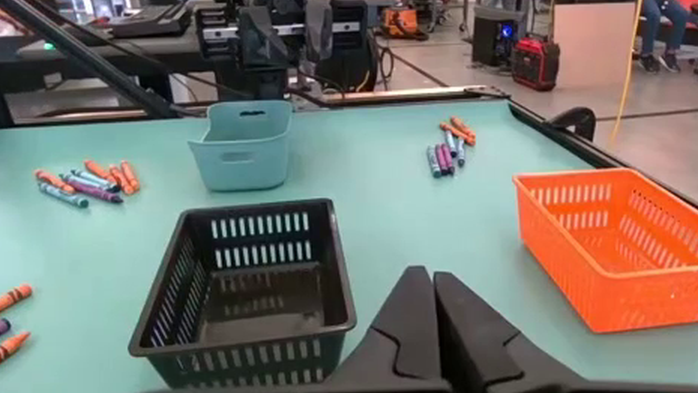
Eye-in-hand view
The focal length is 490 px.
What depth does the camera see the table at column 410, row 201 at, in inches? About 19.1 inches from the camera.
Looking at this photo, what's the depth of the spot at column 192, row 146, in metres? That's 0.496 metres.
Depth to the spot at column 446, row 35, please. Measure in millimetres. It's about 4539 millimetres away.
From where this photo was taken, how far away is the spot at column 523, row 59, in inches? Roughly 144.1 inches from the viewpoint.
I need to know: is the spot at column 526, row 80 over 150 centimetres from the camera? Yes.
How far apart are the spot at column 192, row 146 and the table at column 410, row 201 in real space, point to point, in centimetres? About 22.0 centimetres apart.
